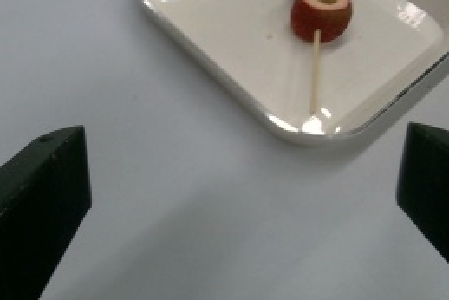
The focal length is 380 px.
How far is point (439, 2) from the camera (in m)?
0.22
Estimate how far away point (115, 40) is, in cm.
19.6
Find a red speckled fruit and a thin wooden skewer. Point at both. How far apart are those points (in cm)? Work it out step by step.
Red speckled fruit: pixel (323, 4), depth ≈ 18.8 cm
Thin wooden skewer: pixel (318, 32), depth ≈ 19.3 cm
Offset in the image plane ≈ 1.3 cm
Depth offset = 19.3 - 18.8 = 0.5 cm
Total distance = √(offset in the image plane² + depth offset²) = √(1.3² + 0.5²) = 1.4 cm
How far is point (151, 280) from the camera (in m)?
0.13
